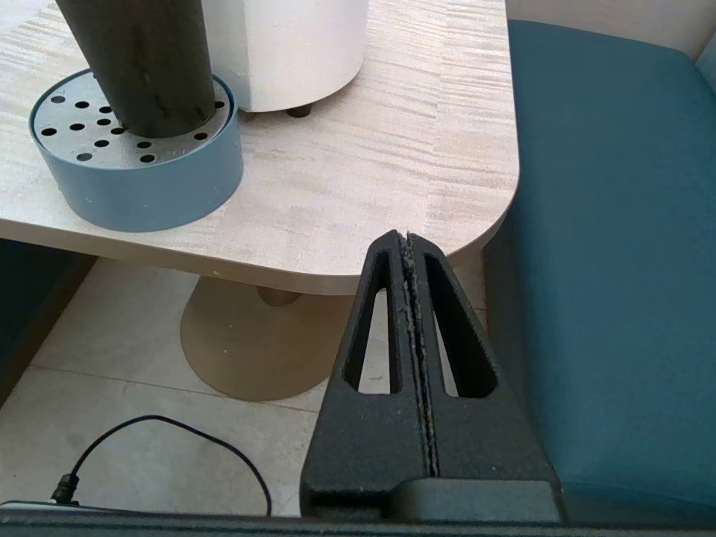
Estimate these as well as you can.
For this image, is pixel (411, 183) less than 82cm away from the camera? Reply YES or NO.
YES
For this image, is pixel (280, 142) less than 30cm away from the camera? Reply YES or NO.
NO
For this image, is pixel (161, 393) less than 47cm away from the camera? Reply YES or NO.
NO
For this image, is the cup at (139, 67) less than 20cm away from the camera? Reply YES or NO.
NO
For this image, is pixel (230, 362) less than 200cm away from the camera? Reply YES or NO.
YES
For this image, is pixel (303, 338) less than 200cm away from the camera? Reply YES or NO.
YES
